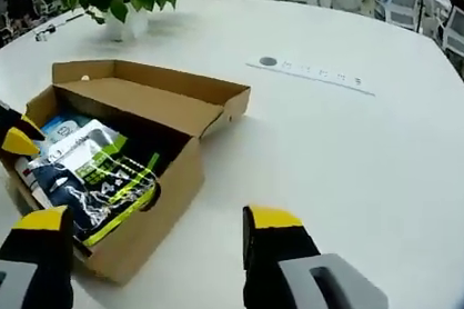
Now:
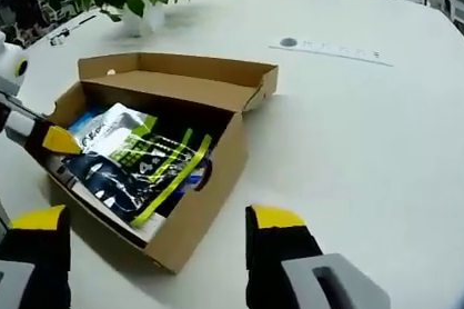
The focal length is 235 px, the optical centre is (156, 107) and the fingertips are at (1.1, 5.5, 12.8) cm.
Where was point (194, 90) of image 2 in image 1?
[160, 106]
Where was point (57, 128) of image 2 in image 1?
[16, 132]
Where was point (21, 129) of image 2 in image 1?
out of view
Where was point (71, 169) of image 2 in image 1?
[37, 176]
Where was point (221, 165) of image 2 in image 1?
[171, 188]
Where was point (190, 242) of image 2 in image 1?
[137, 259]
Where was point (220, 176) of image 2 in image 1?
[170, 198]
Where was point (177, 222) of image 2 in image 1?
[121, 239]
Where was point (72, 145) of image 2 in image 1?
[31, 148]
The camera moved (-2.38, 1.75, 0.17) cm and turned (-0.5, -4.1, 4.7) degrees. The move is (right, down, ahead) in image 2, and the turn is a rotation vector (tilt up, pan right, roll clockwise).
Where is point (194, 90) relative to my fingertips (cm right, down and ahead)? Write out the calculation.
Same point in image 1: (160, 106)
Lens distortion: small
With the camera's turn undone = (160, 106) rotated by (0.5, 4.1, -4.7) degrees = (177, 103)
Disparity in x = 177 − 194 = -17 px
Pixels from centre = 177 − 156 = 21 px
Depth = (focal length × move right − pixels from centre × move ahead) ÷ disparity = (235 × (-2.38) − 21 × 0.17) ÷ (-17) = (-559.3 − 3.57) ÷ (-17) = -562.87 ÷ (-17) = 33.1 cm
Right of the camera = (x − centre x) × depth ÷ focal length = (194 − 156) × 33.1 ÷ 235 = 5.4 cm
Down from the camera = (y − centre y) × depth ÷ focal length = (90 − 107) × 33.1 ÷ 235 = -2.4 cm
Offset = (right, down, depth) − fingertips = (5.4, -2.4, 33.1) − (1.1, 5.5, 12.8) = (4.3, -7.9, 20.3) cm
Between the fingers? no
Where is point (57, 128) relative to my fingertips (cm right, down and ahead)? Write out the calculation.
Same point in image 1: (16, 132)
Lens distortion: too large to triangulate
Depth ≈ 26.1 cm
Right of the camera ≈ -11.9 cm
Down from the camera ≈ 2.5 cm
Offset = (right, down, depth) − fingertips = (-11.9, 2.5, 26.1) − (1.1, 5.5, 12.8) = (-13.0, -3.0, 13.3) cm
Between the fingers? no
